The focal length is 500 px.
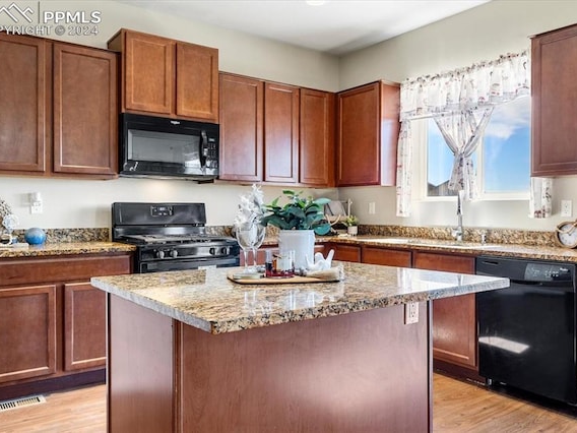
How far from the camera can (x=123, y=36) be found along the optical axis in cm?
351

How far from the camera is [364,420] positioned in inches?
72.6

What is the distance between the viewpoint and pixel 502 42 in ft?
12.0

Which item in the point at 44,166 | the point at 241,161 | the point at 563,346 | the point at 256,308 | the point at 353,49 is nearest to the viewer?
the point at 256,308

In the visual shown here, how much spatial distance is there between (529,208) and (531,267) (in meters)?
0.74

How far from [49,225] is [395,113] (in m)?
2.95

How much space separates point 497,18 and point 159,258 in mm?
3024

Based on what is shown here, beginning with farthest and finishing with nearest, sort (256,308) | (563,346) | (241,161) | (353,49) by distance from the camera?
(353,49), (241,161), (563,346), (256,308)

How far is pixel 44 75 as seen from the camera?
3291 millimetres

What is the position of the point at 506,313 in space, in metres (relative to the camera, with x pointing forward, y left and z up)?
(3.01, -1.33, -0.59)

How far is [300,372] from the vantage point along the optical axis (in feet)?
5.46

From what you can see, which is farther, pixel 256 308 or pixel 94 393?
pixel 94 393

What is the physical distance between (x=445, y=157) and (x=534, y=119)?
1130mm

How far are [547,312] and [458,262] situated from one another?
0.63m

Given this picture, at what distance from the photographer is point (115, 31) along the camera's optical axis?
390 centimetres

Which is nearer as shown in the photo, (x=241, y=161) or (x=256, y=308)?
(x=256, y=308)

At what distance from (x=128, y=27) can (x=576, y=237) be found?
358 cm

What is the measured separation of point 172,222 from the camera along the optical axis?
161 inches

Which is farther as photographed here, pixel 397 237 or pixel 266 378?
pixel 397 237

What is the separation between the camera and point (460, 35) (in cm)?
399

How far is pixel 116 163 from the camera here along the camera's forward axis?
11.7 ft

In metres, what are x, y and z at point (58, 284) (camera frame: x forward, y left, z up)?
(3.12, 1.42, -0.42)

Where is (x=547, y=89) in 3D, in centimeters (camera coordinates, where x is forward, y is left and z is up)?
(306, -160, 78)
